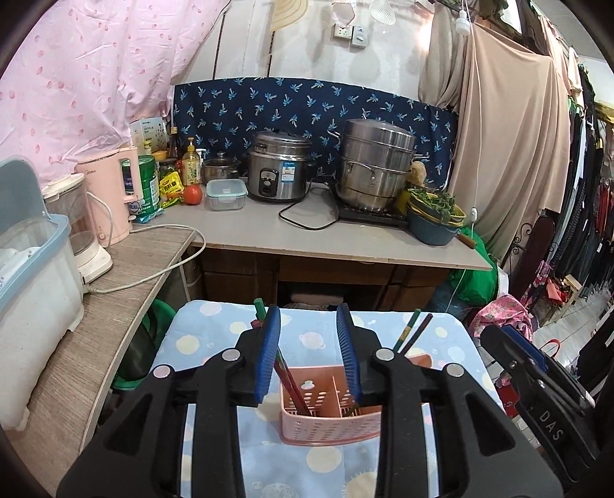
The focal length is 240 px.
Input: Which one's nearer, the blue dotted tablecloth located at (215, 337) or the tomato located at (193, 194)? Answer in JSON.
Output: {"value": "blue dotted tablecloth"}
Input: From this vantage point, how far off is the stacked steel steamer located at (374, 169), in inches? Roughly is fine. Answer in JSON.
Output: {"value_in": 29}
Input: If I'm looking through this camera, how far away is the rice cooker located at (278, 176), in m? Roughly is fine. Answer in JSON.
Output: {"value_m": 0.82}
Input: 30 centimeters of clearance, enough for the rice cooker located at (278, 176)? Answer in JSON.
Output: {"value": true}
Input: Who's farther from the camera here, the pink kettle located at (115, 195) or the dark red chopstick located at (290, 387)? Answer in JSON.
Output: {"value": "pink kettle"}
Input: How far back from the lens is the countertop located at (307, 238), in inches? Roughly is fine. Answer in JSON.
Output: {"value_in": 28}
